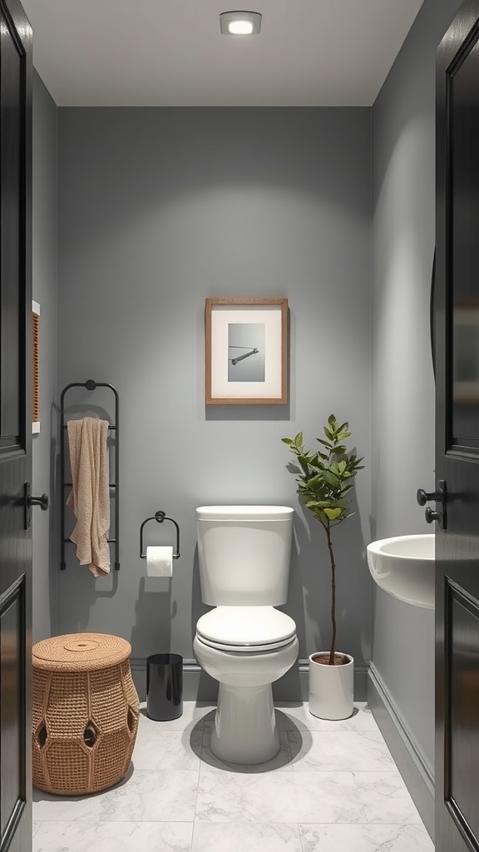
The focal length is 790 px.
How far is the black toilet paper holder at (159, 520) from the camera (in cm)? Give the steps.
Endpoints: (162, 510), (141, 559)
Actual size: about 22.3 cm
Size in pixels = sqrt((162 - 141)^2 + (559 - 510)^2) = 53 px
Depth = focal length * actual size / size in pixels = 790 * 22.3 / 53 = 332.4 cm
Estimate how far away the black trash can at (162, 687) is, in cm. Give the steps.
Endpoints: (164, 653), (164, 721)
Actual size: about 27.4 cm
Size in pixels = 721 - 653 = 68 px
Depth = focal length * actual size / size in pixels = 790 * 27.4 / 68 = 318.3 cm
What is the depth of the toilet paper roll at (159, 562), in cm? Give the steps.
Endpoints: (159, 546), (159, 577)
Actual size: about 12.6 cm
Size in pixels = 577 - 546 = 31 px
Depth = focal length * actual size / size in pixels = 790 * 12.6 / 31 = 321.1 cm
